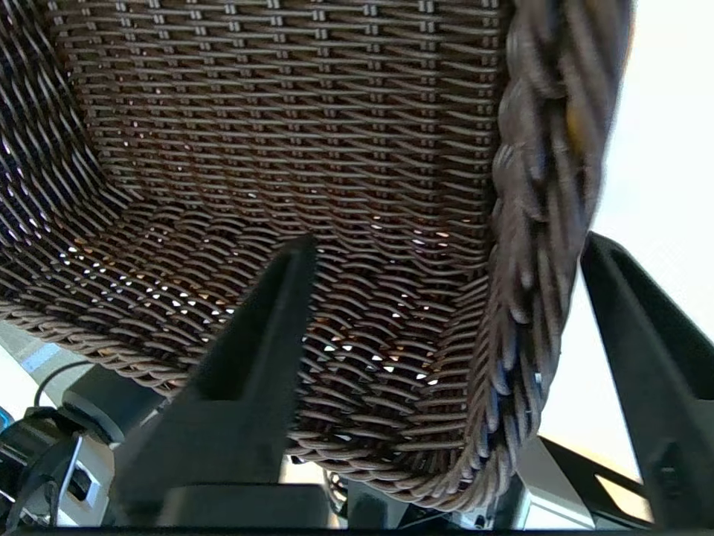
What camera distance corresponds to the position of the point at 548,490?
0.330m

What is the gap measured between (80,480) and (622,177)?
22.17 inches

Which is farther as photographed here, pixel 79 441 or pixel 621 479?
pixel 79 441

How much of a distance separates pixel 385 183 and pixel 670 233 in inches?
5.92

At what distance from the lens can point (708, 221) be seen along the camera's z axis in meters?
0.220

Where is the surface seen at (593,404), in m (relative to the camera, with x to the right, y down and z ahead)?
(0.163, 0.094, 0.314)

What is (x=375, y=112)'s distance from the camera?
241 mm

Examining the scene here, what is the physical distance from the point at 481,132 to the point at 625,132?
0.070m

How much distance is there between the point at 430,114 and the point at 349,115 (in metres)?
0.042

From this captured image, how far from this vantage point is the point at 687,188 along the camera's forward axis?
0.715 feet

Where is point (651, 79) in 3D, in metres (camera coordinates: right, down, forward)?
(0.132, -0.085, 0.202)

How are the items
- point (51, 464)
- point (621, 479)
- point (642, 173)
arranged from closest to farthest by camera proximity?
1. point (642, 173)
2. point (621, 479)
3. point (51, 464)

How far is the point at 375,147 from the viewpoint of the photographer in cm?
25.0

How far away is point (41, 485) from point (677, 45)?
1.951 feet

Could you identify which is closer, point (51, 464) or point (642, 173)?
point (642, 173)

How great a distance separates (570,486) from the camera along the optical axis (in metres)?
0.331

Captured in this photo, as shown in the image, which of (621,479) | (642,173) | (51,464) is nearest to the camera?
(642,173)

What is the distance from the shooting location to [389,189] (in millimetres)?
258

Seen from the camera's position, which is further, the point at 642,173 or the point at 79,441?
the point at 79,441

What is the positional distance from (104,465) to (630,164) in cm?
55.9

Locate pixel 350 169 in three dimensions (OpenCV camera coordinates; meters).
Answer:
(-0.003, -0.053, 0.261)

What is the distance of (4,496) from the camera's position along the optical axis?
0.460 m

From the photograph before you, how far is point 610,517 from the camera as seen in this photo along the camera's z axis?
0.317 metres
